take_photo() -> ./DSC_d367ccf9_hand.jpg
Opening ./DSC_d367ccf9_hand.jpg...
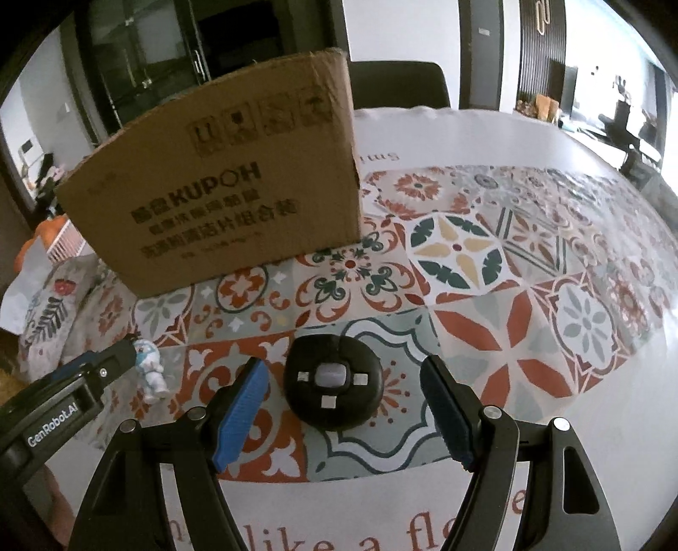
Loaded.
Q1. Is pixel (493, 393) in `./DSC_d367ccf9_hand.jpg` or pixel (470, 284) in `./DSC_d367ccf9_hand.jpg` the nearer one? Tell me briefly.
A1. The closer one is pixel (493, 393) in `./DSC_d367ccf9_hand.jpg`.

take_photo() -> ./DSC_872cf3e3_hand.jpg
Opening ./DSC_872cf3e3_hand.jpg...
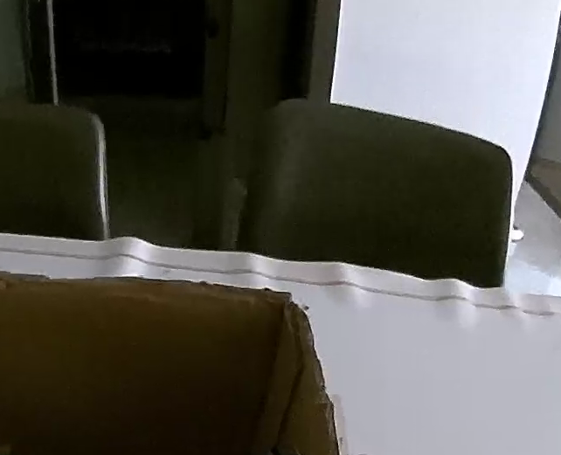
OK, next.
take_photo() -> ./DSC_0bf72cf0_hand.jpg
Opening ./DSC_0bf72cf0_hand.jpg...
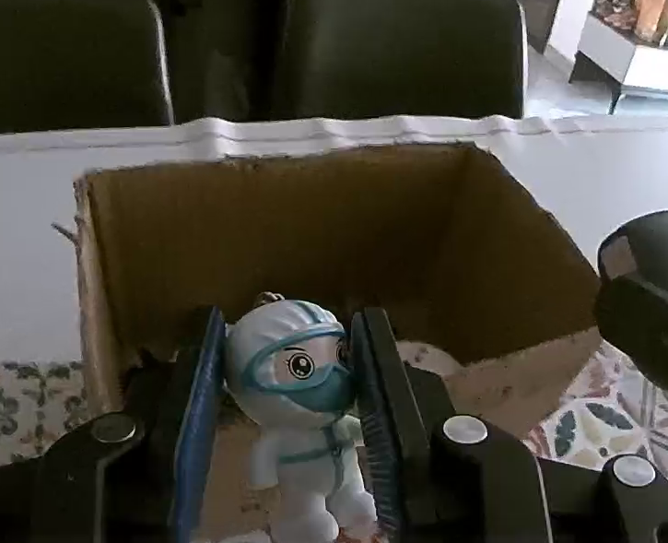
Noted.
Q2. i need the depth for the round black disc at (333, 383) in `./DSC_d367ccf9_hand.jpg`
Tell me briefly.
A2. Roughly 12.4cm.

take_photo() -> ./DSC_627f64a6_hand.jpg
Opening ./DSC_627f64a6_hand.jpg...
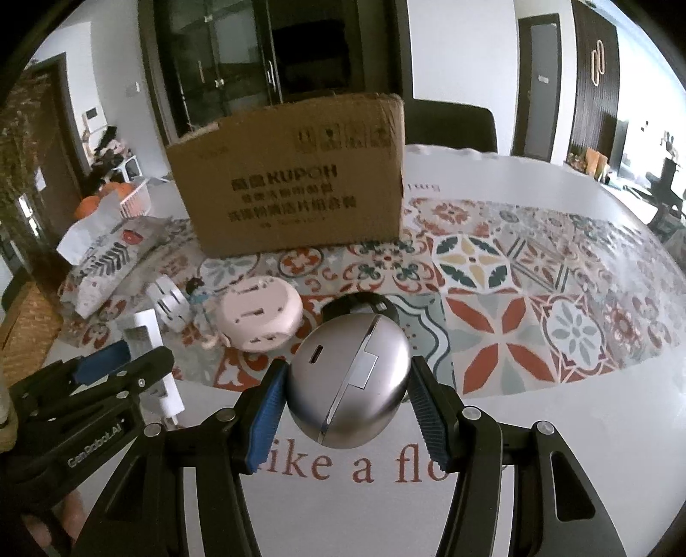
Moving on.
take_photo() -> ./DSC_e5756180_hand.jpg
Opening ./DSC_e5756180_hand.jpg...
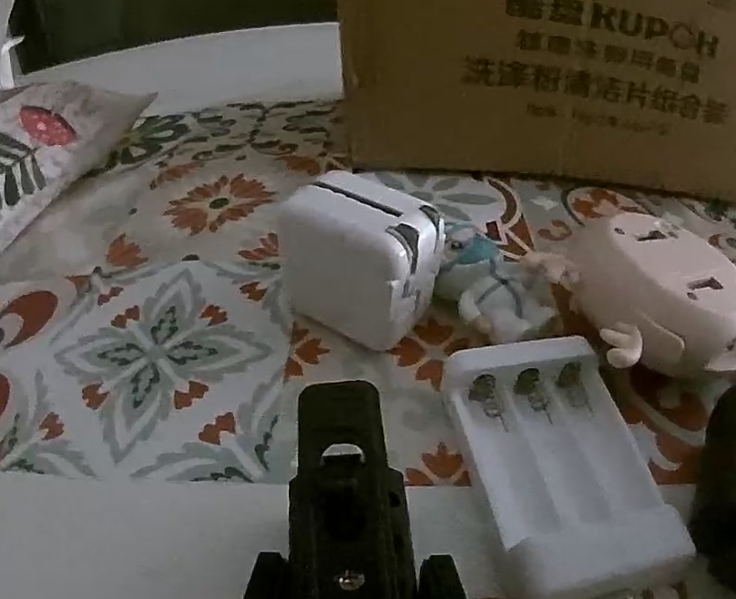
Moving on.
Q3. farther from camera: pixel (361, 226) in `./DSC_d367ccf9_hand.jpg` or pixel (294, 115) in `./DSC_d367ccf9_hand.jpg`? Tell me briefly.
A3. Pixel (361, 226) in `./DSC_d367ccf9_hand.jpg` is farther.

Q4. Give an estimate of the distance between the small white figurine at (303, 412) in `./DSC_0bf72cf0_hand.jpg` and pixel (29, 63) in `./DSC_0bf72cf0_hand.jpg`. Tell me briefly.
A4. I get 59.4cm.

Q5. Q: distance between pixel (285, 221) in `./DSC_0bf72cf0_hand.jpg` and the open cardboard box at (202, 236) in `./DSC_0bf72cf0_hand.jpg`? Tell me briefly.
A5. My estimate is 4.8cm.

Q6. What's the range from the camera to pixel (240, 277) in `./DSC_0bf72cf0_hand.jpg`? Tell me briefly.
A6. Estimated at 34.2cm.

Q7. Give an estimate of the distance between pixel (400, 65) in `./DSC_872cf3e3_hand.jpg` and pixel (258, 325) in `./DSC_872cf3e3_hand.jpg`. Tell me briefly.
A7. Around 117.2cm, point to point.

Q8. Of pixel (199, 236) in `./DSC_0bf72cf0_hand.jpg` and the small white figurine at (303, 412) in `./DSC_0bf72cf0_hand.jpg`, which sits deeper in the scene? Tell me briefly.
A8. I'd go with pixel (199, 236) in `./DSC_0bf72cf0_hand.jpg`.

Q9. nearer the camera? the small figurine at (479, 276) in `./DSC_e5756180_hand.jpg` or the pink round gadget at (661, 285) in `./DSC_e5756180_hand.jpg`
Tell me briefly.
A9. The closer one is the pink round gadget.

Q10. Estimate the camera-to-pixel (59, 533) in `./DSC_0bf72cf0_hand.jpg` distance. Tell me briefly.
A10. That's 5.9cm.

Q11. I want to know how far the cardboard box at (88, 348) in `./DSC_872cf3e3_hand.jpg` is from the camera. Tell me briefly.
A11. Looks like 25.1cm.

